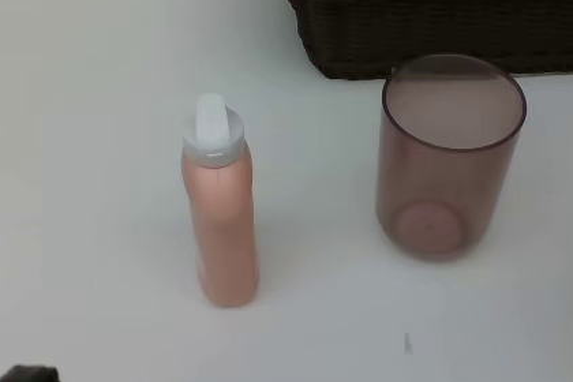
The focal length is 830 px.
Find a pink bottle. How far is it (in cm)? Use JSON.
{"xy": [217, 163], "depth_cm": 37.2}
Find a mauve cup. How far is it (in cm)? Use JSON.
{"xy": [454, 111], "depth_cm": 43.9}
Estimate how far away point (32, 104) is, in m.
0.541
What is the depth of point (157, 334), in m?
0.430
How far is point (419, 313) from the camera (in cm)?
43.8
